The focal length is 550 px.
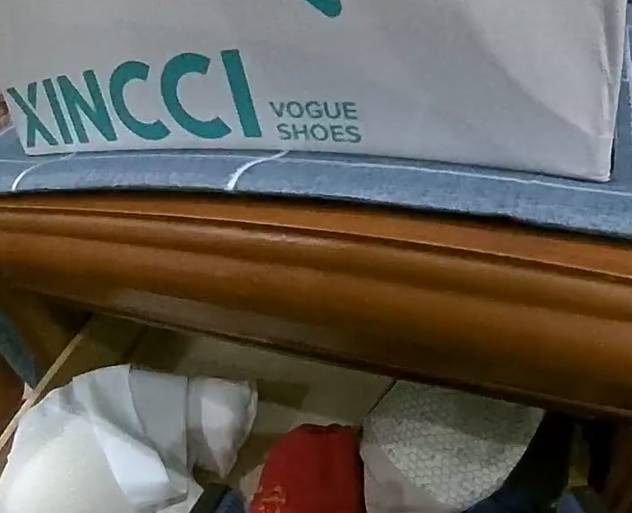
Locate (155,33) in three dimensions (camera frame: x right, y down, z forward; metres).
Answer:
(-0.063, -0.086, 0.194)

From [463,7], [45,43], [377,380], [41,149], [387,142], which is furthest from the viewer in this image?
[377,380]

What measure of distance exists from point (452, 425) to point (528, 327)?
15.1 cm

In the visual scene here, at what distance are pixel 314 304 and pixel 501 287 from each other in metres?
0.055

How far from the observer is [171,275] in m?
0.185

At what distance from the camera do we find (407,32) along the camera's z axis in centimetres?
15.5

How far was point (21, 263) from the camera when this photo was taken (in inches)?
9.13

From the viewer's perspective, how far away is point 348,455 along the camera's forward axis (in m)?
0.298

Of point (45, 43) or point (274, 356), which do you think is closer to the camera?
point (45, 43)

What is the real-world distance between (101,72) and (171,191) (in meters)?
0.074

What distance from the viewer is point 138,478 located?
29.5 cm

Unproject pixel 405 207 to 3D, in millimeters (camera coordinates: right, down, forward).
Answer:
(26, -15, 159)

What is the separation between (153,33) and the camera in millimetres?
195

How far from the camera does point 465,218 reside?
0.151 m

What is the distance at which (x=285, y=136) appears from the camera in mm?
200

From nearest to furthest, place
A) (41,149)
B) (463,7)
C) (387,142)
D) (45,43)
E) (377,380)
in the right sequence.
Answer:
(463,7) → (387,142) → (45,43) → (41,149) → (377,380)

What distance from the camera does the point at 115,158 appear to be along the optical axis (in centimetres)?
22.4

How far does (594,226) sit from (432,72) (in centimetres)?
6.7

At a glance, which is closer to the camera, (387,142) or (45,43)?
(387,142)

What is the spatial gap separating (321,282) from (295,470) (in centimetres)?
17.6

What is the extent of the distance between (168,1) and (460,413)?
0.769 feet

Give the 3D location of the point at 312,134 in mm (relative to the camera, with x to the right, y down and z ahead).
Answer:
(-2, -43, 194)
